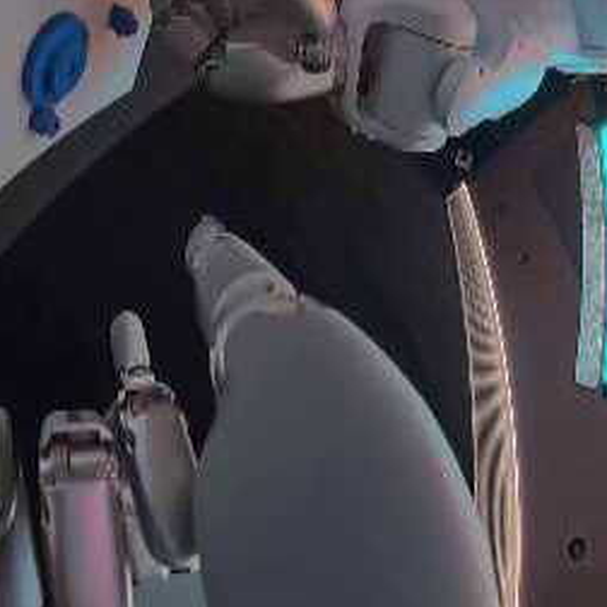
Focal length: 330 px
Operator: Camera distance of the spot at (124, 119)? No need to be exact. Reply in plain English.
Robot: The spot at (124, 119) lies at roughly 36 cm from the camera.
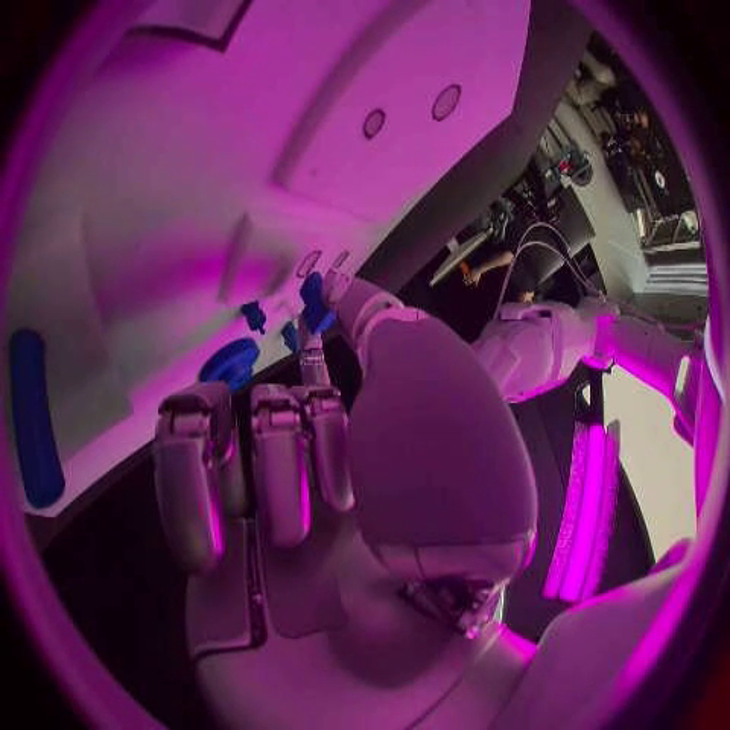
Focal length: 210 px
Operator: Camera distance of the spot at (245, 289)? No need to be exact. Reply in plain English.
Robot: The spot at (245, 289) lies at roughly 11 cm from the camera.
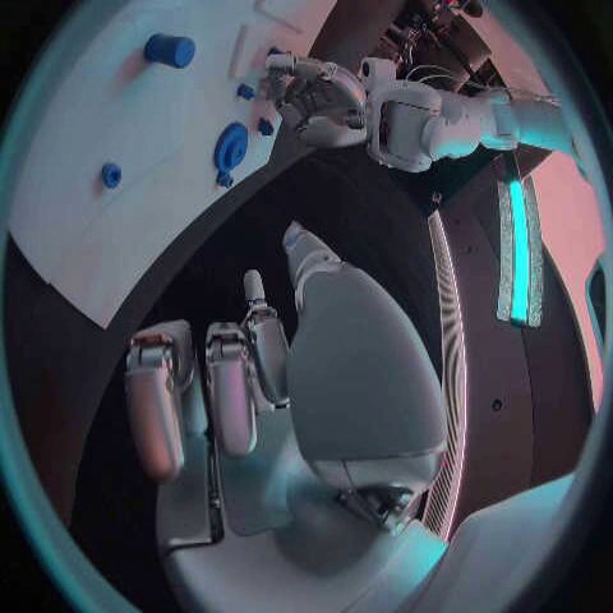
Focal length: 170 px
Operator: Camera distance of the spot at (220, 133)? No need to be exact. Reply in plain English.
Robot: The spot at (220, 133) lies at roughly 16 cm from the camera.
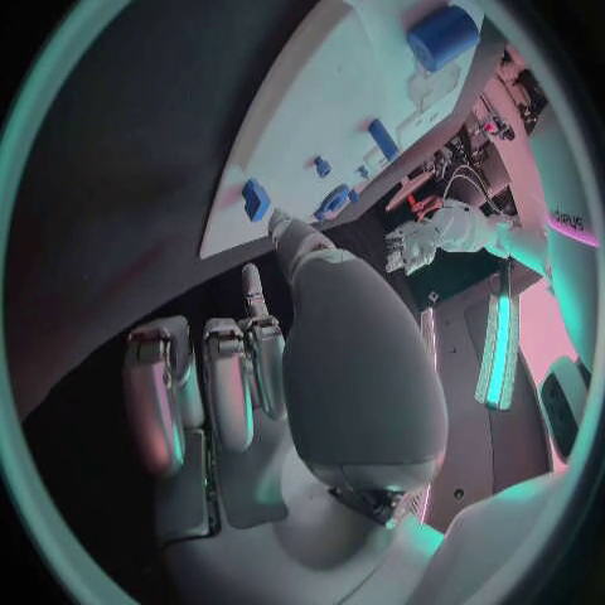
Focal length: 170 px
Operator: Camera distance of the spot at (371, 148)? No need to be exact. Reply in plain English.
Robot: The spot at (371, 148) lies at roughly 20 cm from the camera.
